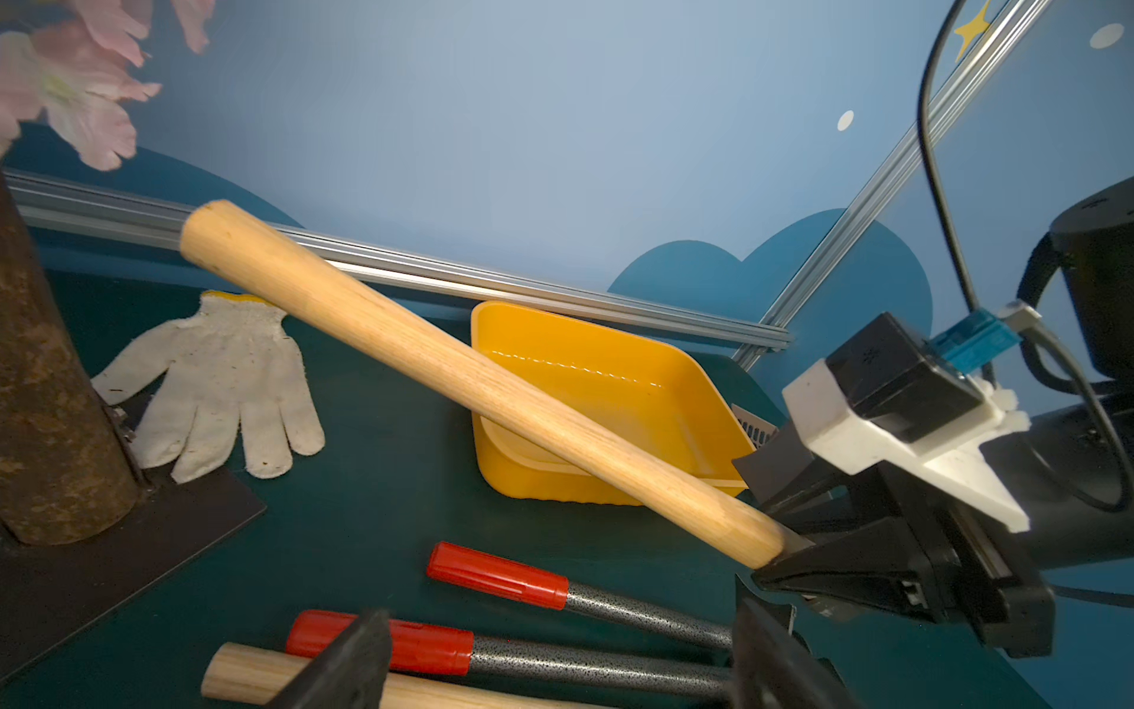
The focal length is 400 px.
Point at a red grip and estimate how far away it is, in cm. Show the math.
Position in the image: (482, 572)
Opposite edges: (430, 558), (567, 595)
Apparent size = sqrt((567 - 430)^2 + (595 - 558)^2) = 142 px
Real size ≈ 10.6 cm
Distance from the camera = focal length * real size / apparent size = 400 * 10.6 / 142 = 29.9 cm
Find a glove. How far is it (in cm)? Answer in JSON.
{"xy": [226, 355], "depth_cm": 35.7}
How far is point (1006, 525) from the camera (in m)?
0.146
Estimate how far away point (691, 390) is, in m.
0.575
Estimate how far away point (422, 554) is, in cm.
31.2
